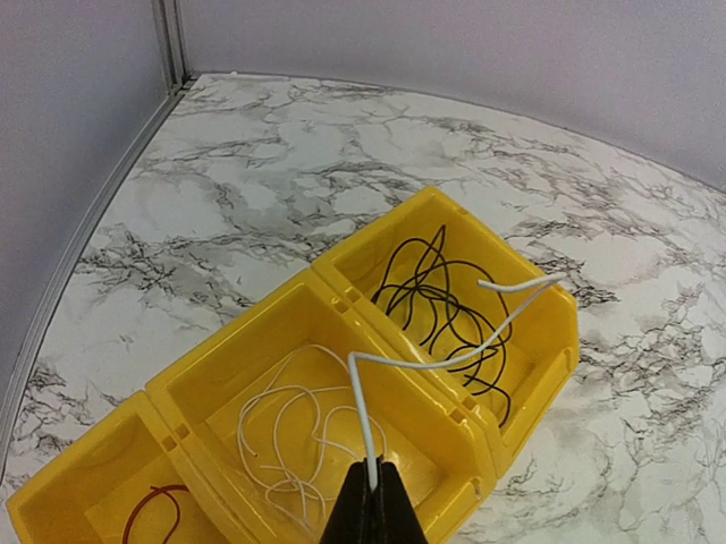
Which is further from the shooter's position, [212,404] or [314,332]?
[314,332]

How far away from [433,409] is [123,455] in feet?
0.607

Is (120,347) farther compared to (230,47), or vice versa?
(230,47)

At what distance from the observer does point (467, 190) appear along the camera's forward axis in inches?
15.90

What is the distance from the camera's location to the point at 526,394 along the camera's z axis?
0.799 ft

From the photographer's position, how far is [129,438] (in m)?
0.174

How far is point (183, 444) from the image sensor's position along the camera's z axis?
0.162 meters

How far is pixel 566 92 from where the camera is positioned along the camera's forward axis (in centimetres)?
50.1

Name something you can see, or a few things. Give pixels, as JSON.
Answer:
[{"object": "yellow bins", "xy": [532, 375]}, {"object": "reddish wire", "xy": [161, 490]}, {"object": "white cable", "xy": [361, 404]}]

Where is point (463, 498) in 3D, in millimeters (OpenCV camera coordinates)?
(56, 130, 199)

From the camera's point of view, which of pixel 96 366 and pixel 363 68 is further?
pixel 363 68

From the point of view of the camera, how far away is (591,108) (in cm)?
51.4

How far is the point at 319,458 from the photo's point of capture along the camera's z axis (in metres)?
0.238

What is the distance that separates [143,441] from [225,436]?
6.1cm

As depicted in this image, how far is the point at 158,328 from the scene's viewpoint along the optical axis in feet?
0.899

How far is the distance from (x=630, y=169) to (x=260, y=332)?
602mm

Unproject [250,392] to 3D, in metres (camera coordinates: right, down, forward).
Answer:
(-0.085, 0.080, 0.255)

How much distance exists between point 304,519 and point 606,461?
245mm
